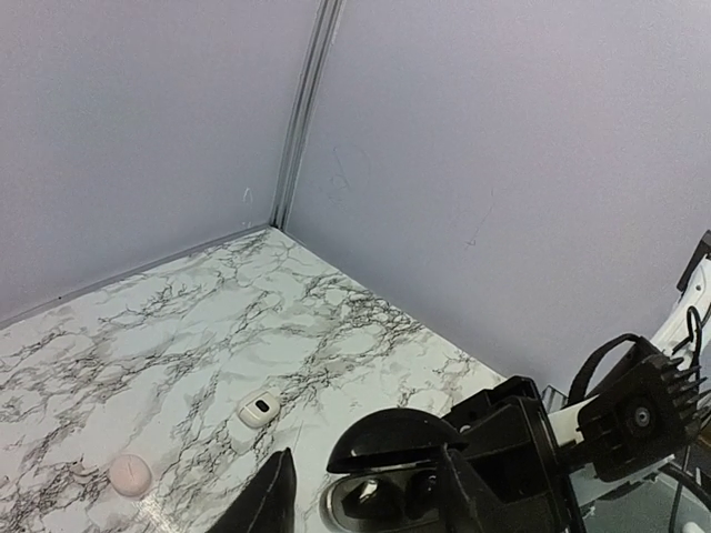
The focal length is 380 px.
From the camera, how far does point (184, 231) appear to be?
701 mm

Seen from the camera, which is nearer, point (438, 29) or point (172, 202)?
point (438, 29)

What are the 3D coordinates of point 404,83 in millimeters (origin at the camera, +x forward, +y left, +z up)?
(642, -80, 359)

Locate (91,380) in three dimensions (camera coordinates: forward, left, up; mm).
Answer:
(408, 371, -145)

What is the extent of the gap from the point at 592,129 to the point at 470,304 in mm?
398

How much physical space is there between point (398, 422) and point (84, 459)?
434 mm

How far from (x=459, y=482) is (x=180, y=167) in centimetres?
69.1

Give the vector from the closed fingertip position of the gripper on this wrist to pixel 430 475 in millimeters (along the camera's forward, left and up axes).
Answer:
(14, -21, -11)

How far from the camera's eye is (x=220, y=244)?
2.478 ft

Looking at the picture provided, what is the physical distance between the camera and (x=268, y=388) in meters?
0.503

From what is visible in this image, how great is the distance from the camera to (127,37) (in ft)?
1.306

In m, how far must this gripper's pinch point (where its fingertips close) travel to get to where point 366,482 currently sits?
0.017

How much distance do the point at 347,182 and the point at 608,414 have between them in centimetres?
73.0

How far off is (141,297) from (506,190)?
652mm

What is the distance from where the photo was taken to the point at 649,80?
0.405m

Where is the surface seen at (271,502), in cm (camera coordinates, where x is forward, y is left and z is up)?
(7.0, 2.0, -5.0)

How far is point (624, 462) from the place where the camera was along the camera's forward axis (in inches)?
4.04

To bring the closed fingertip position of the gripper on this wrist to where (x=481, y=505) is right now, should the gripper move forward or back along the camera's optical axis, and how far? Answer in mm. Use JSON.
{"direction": "back", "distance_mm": 30}

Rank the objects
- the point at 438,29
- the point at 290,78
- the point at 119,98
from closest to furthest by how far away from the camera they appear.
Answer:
the point at 119,98
the point at 438,29
the point at 290,78

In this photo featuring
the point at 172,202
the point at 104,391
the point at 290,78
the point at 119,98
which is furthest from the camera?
the point at 290,78

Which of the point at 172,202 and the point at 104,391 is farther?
the point at 172,202

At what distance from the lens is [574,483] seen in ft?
0.456

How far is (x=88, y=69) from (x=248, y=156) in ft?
1.286

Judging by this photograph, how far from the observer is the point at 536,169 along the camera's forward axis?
56.5 centimetres

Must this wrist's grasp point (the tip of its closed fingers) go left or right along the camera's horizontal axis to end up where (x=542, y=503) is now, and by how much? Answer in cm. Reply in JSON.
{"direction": "right", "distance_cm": 7.5}

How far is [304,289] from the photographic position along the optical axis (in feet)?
2.333

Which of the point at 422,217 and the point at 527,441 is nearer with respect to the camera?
the point at 527,441
